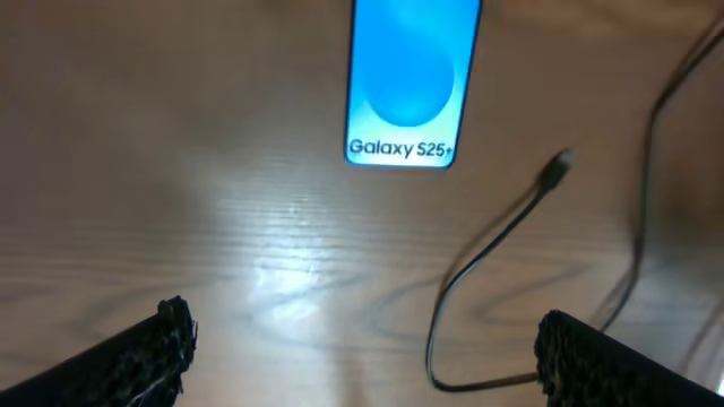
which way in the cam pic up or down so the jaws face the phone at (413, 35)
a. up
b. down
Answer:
a.
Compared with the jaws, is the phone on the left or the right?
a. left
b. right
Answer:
b.
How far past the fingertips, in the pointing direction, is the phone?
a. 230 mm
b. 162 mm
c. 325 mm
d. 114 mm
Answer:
b.
